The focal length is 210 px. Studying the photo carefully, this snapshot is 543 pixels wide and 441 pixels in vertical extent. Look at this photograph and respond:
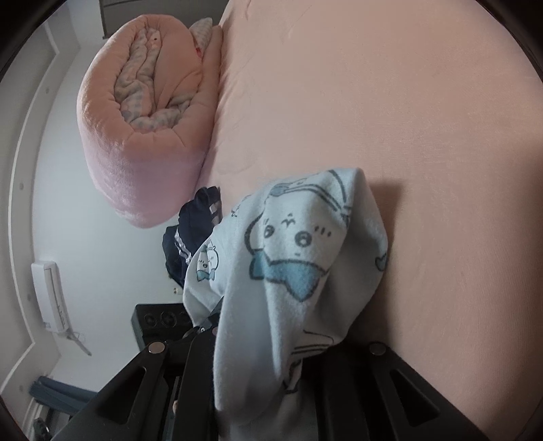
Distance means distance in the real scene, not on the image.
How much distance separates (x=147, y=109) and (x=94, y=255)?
158.4cm

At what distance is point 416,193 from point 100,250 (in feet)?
6.355

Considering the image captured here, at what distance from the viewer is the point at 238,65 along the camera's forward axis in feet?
0.768

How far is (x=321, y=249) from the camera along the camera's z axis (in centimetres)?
5.5

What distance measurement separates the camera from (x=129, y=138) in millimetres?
273

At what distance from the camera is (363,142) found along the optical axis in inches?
2.54

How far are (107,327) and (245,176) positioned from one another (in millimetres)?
2017

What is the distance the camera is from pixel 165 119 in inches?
13.80

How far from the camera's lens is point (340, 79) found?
0.068m

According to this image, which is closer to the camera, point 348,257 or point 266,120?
point 348,257

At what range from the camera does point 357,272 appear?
66 millimetres

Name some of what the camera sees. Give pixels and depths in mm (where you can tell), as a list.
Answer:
- wall air conditioner (51,295)
- rolled pink quilt (143,126): 311 mm

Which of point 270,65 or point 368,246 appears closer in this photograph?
point 368,246

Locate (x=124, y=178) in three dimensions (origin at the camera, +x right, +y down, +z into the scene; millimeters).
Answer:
(-286, -113, 320)

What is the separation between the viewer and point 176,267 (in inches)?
11.77

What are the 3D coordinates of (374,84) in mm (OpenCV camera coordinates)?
(36, -54, 53)

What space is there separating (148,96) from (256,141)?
415mm
